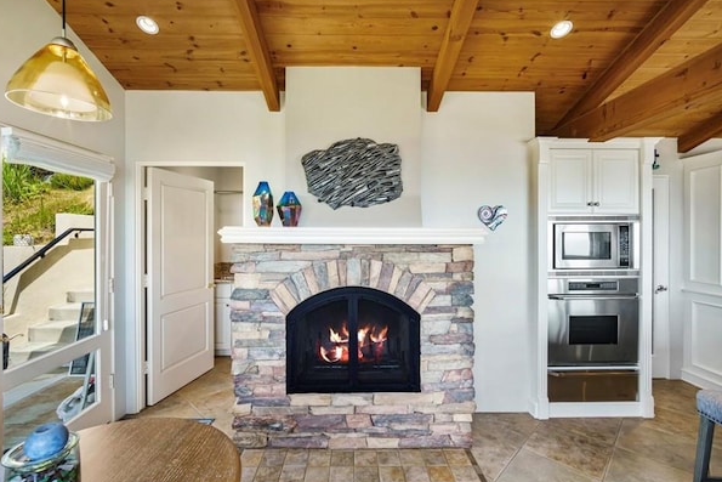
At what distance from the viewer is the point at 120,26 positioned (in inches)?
92.2

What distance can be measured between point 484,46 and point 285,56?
1438mm

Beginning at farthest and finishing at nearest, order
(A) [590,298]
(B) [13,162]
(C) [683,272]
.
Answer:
(C) [683,272]
(A) [590,298]
(B) [13,162]

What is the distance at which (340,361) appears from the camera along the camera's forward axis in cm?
259

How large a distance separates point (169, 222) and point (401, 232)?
2.11m

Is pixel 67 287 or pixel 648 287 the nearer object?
pixel 67 287

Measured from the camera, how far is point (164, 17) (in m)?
2.28

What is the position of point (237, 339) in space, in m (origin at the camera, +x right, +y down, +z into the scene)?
(-0.86, 0.68, 2.46)

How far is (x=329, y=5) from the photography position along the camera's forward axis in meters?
2.25

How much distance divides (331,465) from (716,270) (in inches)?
148

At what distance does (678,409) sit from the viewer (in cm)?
304

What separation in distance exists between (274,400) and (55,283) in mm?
1636

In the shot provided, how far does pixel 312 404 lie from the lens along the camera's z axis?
2.46m

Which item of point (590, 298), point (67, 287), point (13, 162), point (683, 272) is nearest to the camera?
point (13, 162)

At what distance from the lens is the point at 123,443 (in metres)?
1.16

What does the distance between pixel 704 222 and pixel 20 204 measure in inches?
212

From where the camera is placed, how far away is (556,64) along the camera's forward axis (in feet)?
8.92

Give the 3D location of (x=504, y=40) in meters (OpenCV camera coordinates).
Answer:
(1.00, -1.40, 2.51)

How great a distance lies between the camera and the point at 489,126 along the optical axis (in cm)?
301

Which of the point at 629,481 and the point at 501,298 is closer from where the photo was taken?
the point at 629,481

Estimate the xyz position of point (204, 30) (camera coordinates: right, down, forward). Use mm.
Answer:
(-1066, -1428, 2394)

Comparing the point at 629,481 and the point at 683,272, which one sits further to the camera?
the point at 683,272

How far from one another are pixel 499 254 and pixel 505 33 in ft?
5.37
